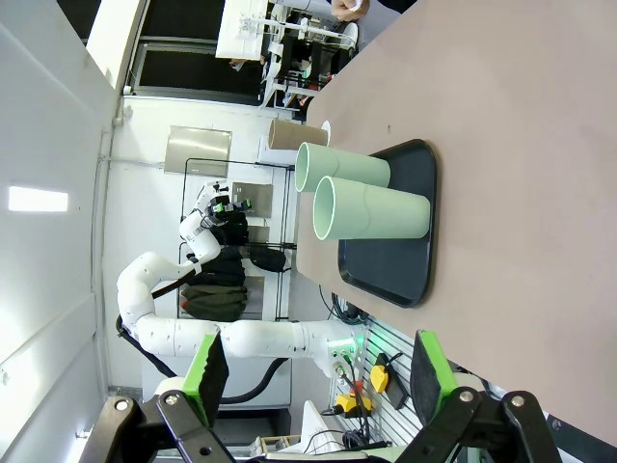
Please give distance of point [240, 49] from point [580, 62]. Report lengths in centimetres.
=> around 315.9 cm
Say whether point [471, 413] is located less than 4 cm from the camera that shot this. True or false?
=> false
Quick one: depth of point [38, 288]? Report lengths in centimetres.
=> around 216.4 cm
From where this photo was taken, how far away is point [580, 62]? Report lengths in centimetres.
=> around 23.7 cm
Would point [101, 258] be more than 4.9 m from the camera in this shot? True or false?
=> false
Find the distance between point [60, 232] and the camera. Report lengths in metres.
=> around 2.584 m
